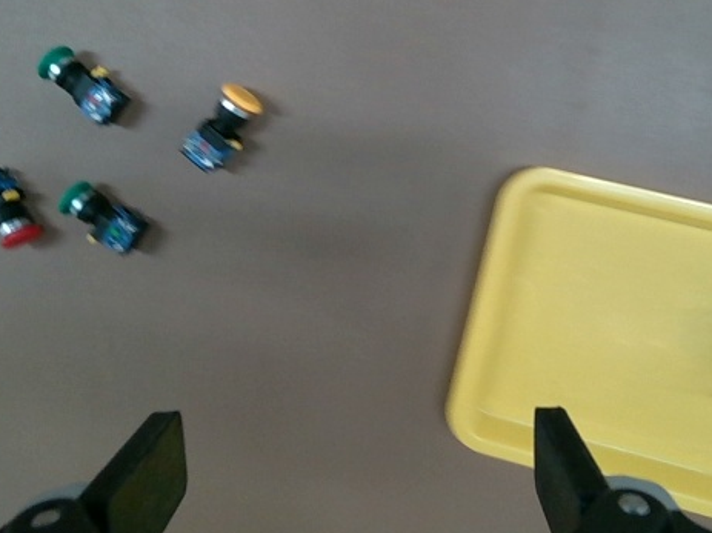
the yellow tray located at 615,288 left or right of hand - right
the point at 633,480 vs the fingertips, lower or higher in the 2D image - lower
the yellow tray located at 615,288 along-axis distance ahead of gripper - 34.9 centimeters
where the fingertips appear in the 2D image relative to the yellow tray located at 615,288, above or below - below
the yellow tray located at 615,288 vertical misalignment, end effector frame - down: 5.6 centimeters
